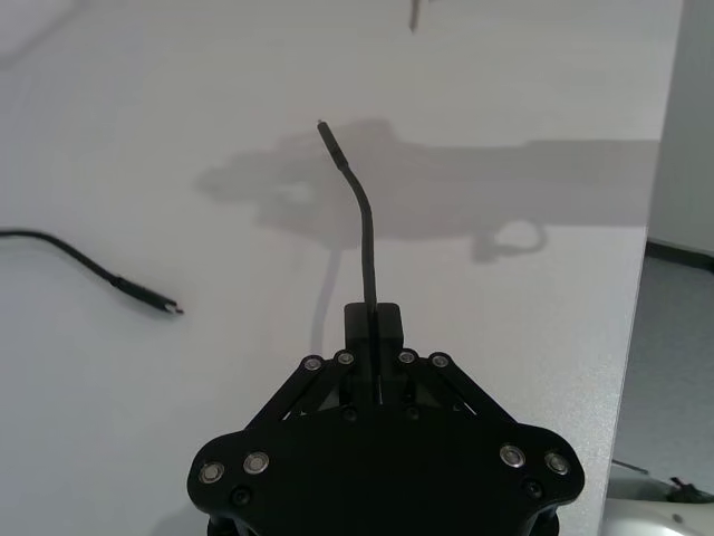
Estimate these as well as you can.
I need to know which is nearer the camera, the spot at pixel column 59, row 494 or the spot at pixel column 526, row 236. Return JSON.
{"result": "spot at pixel column 59, row 494"}
depth from camera for the spot at pixel column 526, row 310
[meters] A rough figure will do. Return JSON.
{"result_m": 0.24}
Depth estimate for the spot at pixel column 285, row 109, please. [meters] A rough figure will do. Return JSON.
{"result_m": 0.36}
